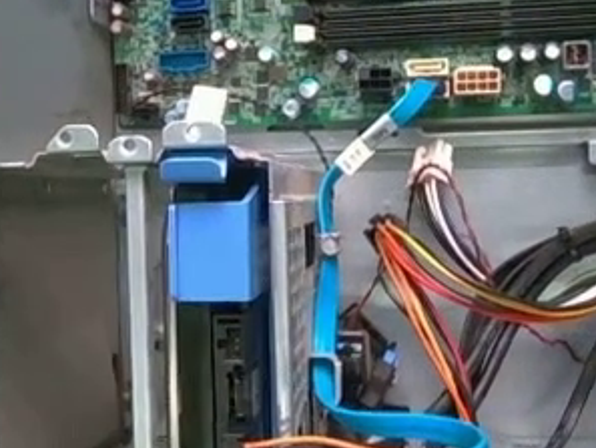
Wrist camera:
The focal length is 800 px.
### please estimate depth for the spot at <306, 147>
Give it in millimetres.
About 360 mm from the camera.

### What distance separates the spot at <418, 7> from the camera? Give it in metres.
About 0.340 m.

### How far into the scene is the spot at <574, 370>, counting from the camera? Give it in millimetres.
Approximately 353 mm.

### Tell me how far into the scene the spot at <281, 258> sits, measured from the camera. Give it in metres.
About 0.223 m from the camera.

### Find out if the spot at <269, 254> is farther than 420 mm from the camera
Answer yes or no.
no

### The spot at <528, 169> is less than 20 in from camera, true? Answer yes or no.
yes

